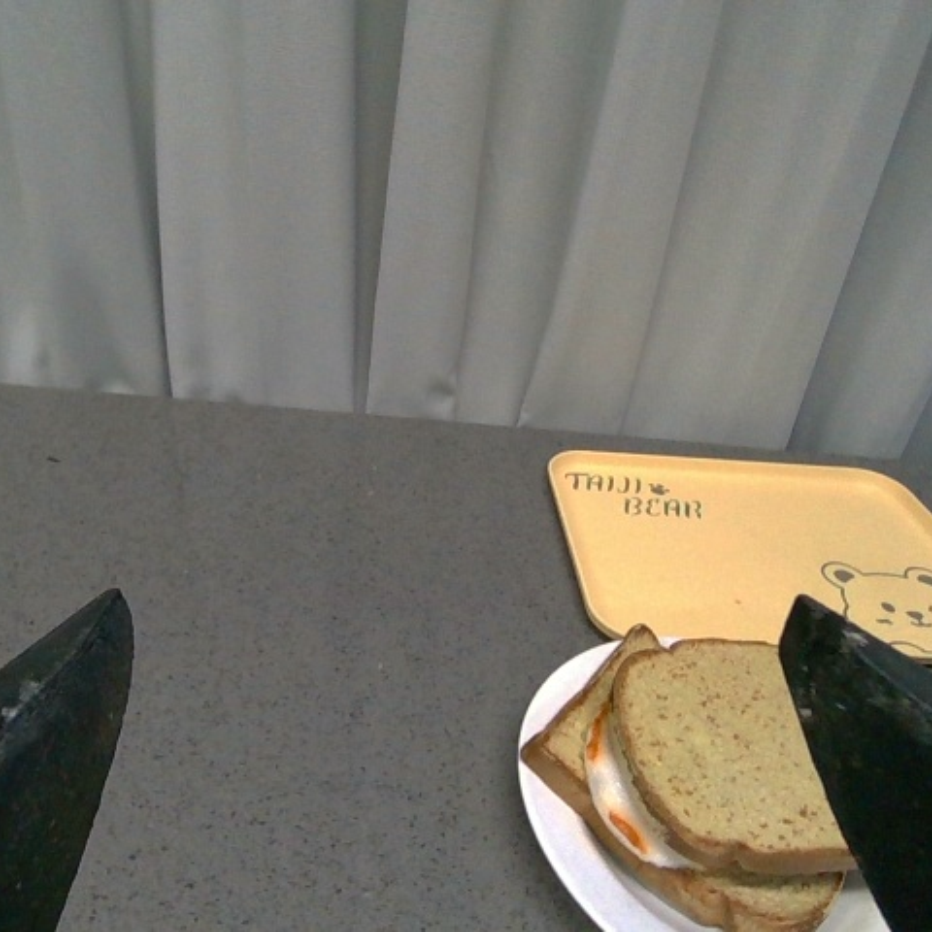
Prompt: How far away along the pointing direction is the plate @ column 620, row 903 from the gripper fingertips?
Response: approximately 11.6 cm

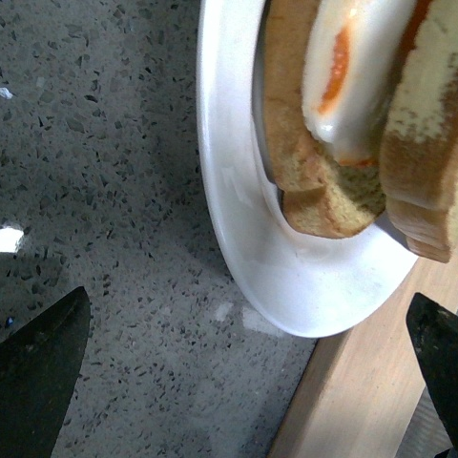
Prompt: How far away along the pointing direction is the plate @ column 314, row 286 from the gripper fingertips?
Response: approximately 4.4 cm

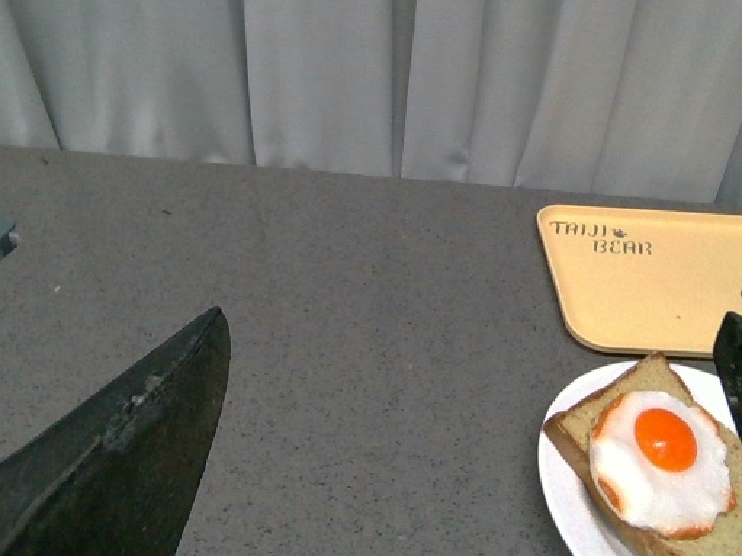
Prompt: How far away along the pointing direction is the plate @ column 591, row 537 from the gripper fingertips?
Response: approximately 12.3 cm

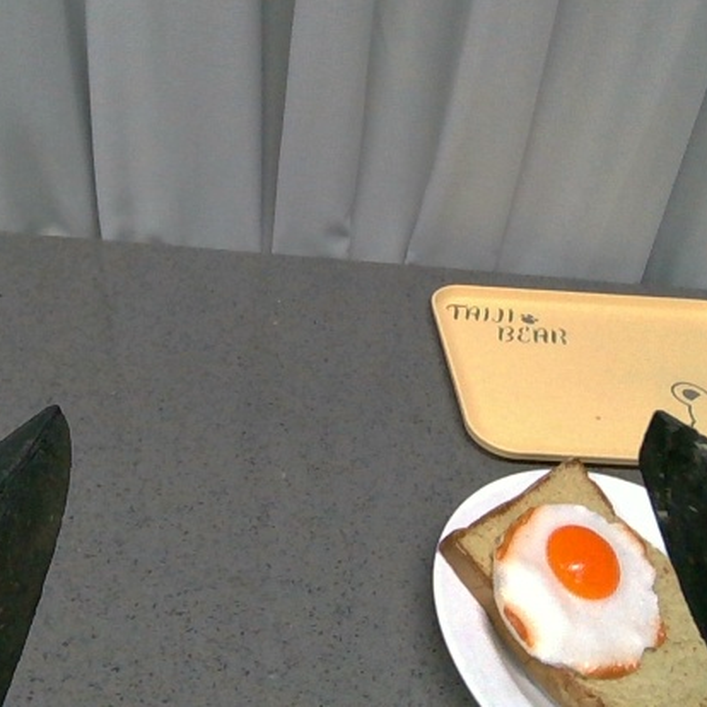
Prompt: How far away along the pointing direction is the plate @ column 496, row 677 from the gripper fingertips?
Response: approximately 12.2 cm

